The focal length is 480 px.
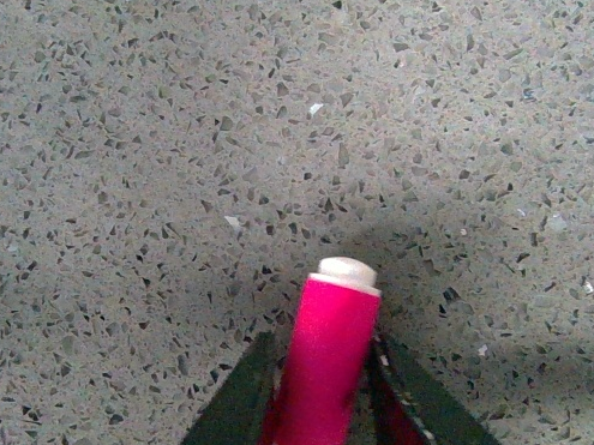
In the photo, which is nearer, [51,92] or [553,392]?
[553,392]

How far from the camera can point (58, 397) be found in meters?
0.11

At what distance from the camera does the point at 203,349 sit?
10.8cm

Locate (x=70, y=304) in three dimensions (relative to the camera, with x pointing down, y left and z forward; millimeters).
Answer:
(20, 56, 114)

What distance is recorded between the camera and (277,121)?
0.12 metres

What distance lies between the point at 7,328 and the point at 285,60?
0.315 feet

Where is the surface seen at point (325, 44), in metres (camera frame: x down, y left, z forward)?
(-0.043, -0.007, 0.119)

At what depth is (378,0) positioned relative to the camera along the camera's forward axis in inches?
4.69

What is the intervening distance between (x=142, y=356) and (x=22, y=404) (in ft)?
0.11

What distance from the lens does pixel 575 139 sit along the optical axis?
109 millimetres

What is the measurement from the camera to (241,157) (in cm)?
11.6

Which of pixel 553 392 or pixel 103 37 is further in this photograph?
pixel 103 37

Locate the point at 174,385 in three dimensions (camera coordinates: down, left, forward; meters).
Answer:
(0.038, 0.028, 0.108)

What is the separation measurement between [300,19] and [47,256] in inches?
3.41

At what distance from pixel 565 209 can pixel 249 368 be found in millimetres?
77

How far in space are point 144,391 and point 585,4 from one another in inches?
5.33

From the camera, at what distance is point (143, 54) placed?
0.12 m

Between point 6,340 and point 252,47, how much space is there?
0.314 ft

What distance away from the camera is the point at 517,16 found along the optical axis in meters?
0.12

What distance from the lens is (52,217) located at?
0.387 feet
